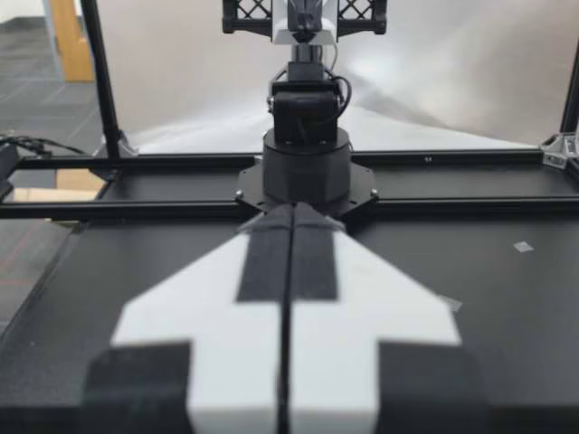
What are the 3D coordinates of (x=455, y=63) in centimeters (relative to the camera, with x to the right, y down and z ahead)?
(31.1, -29.9, 106.1)

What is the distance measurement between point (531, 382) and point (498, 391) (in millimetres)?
35

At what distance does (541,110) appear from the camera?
3.517 ft

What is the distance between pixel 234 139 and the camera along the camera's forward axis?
1.079 meters

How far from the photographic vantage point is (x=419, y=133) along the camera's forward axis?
1.106m

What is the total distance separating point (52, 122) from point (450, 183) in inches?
102.60

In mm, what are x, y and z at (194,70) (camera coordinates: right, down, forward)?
(-167, -282, 1050)

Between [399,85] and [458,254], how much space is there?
48.4 cm

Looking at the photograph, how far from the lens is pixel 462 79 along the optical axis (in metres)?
1.073

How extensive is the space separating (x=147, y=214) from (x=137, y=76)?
34.9 cm

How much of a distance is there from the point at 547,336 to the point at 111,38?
33.08 inches

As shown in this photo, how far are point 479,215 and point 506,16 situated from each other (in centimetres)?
41.8

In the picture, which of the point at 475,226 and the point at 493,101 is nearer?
the point at 475,226

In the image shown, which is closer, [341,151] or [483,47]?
[341,151]

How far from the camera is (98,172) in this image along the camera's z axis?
98.9cm

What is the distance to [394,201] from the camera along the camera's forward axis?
812mm

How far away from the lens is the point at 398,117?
1128 mm

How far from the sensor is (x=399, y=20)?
1034mm

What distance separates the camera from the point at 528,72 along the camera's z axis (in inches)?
41.16

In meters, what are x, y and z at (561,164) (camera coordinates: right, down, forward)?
(0.457, -0.102, 0.958)

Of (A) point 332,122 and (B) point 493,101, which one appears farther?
(B) point 493,101
